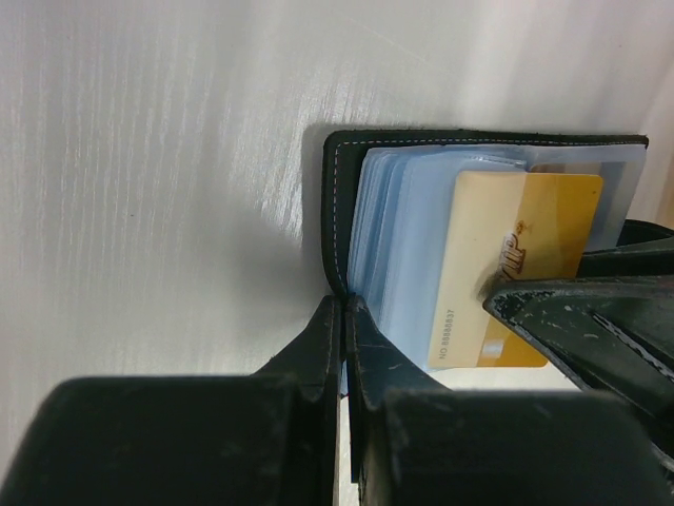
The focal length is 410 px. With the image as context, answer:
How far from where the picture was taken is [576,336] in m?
0.139

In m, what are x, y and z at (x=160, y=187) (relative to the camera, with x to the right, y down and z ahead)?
(-0.049, -0.018, 0.111)

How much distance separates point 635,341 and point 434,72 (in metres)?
0.107

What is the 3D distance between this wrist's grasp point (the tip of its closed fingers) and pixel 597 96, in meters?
0.134

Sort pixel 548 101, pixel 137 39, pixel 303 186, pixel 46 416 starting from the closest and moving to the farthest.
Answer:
pixel 46 416 < pixel 137 39 < pixel 303 186 < pixel 548 101

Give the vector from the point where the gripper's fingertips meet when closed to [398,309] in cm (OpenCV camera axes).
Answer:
(1.9, 0.1, -0.3)

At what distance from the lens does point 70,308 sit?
113 millimetres

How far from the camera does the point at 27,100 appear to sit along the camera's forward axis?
92 millimetres

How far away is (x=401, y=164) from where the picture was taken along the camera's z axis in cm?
12.5

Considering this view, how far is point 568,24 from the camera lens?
0.479 feet

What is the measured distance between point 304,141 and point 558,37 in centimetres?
10.3

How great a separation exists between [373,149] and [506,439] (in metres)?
0.107

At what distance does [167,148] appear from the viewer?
108 millimetres

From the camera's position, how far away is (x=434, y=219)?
5.41 inches

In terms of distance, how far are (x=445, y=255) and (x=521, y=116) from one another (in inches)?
2.41

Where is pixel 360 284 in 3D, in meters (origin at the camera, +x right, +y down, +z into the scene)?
(0.006, 0.010, 0.140)

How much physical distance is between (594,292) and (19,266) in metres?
0.166

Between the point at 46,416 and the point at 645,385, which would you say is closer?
the point at 46,416

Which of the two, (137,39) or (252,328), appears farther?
(252,328)

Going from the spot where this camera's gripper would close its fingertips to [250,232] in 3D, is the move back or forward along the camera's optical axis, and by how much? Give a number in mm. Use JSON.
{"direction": "back", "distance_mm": 22}

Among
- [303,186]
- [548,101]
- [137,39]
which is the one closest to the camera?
[137,39]

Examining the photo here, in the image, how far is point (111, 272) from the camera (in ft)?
0.375

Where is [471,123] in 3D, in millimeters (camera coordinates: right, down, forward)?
(46, -46, 145)

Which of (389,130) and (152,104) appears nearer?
(152,104)

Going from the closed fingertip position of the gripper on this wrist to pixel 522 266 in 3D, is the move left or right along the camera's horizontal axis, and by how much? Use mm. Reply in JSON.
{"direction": "right", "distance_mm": 68}

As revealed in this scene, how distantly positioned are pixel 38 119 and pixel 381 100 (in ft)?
0.298

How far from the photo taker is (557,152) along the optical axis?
153 millimetres
